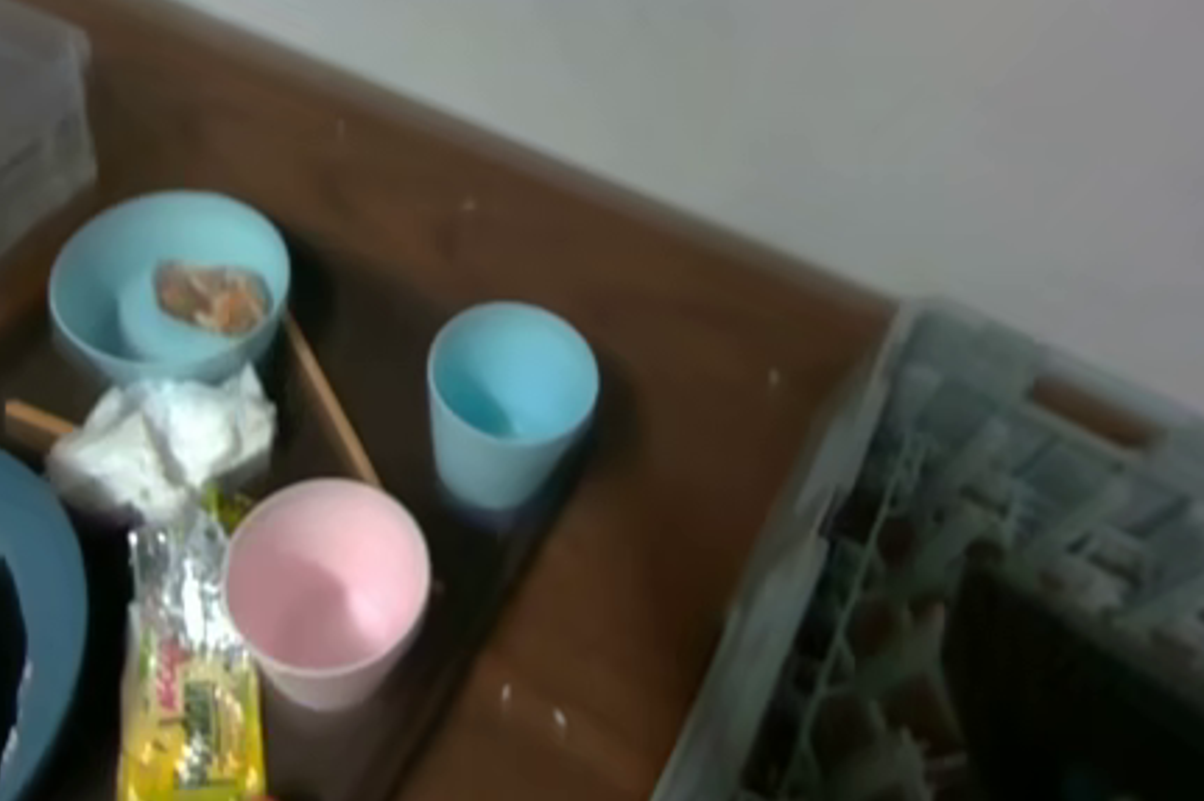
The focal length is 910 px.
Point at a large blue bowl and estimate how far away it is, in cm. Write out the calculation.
Location: (196, 227)
Edge pixels: (51, 291), (288, 284)
Apparent size = sqrt((288 - 51)**2 + (291 - 284)**2) = 237 px
Physical size ~ 12.0 cm
Distance from the camera = focal length * physical size / apparent size = 910 * 12.0 / 237 = 46.1 cm
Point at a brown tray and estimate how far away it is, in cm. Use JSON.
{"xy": [339, 754], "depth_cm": 37.5}
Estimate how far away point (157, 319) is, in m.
0.498
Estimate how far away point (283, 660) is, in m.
0.373
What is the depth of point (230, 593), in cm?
33.5
